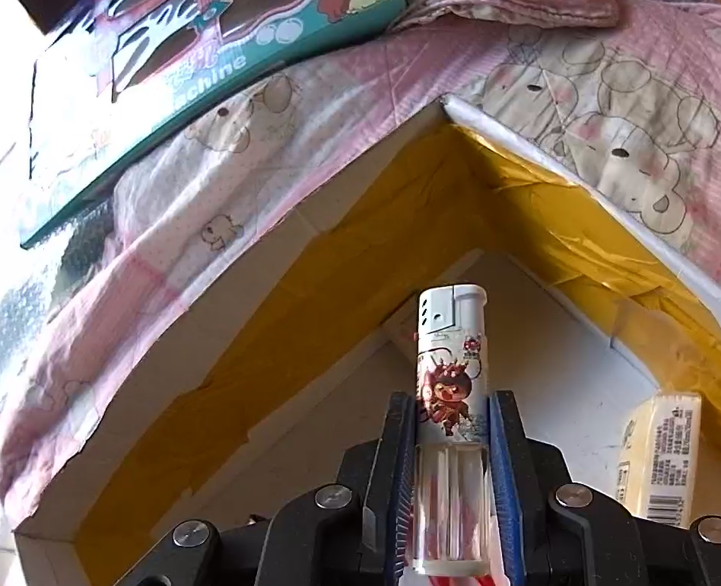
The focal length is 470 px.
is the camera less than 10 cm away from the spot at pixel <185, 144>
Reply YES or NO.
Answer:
NO
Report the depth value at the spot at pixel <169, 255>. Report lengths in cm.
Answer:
35.6 cm
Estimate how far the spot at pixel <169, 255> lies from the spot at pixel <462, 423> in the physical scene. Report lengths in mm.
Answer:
309 mm
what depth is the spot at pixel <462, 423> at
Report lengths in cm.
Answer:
11.3 cm
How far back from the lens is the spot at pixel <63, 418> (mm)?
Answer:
366 mm
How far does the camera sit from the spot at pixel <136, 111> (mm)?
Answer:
387 mm
